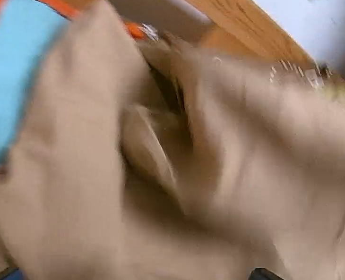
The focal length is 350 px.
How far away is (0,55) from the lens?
0.228 m

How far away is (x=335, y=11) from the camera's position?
0.492 meters

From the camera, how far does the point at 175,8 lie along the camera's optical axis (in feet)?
1.320

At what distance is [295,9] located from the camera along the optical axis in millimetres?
482

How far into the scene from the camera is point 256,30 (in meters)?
0.427

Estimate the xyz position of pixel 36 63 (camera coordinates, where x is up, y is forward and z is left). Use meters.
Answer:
(0.061, 0.247, 0.101)

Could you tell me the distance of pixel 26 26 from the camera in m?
0.257

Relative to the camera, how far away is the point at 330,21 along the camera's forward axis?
50.3 centimetres

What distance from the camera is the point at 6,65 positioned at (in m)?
0.228

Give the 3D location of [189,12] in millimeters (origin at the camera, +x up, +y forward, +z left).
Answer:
(157, 408, -23)

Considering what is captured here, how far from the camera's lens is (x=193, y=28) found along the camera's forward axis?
421 mm
